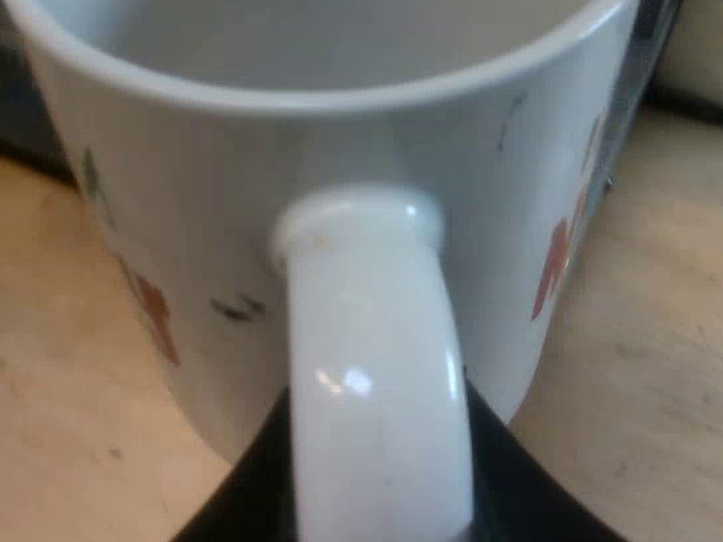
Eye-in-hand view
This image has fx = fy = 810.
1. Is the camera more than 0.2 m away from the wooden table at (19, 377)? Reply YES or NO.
YES
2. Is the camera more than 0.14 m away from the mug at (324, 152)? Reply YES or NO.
NO
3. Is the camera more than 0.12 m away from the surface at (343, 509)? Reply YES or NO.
NO
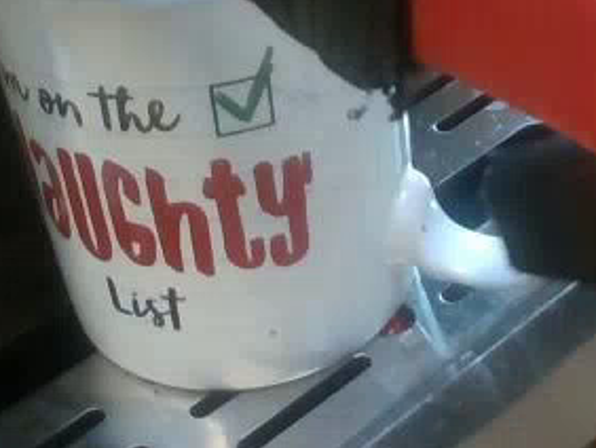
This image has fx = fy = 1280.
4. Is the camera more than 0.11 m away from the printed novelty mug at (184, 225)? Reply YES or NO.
YES
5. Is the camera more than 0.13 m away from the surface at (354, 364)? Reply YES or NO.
YES
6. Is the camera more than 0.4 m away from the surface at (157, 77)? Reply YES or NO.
NO
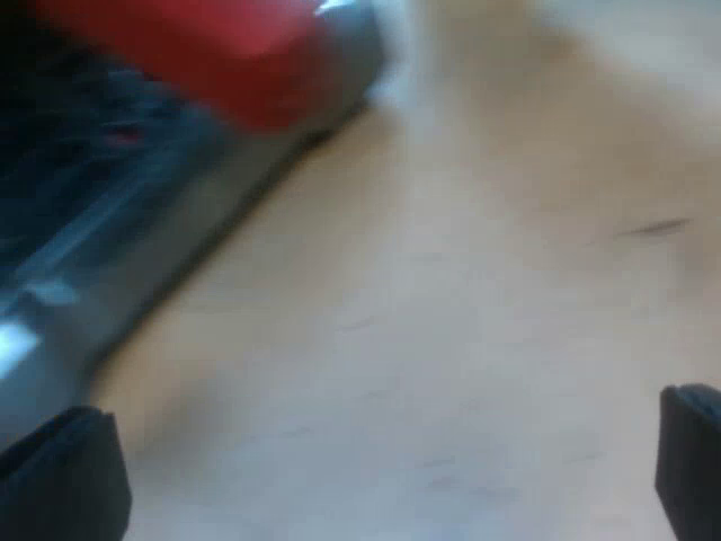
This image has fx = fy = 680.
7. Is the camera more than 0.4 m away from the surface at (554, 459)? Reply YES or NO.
NO
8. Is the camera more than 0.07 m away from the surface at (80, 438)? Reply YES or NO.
YES
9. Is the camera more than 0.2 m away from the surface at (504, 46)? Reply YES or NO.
YES
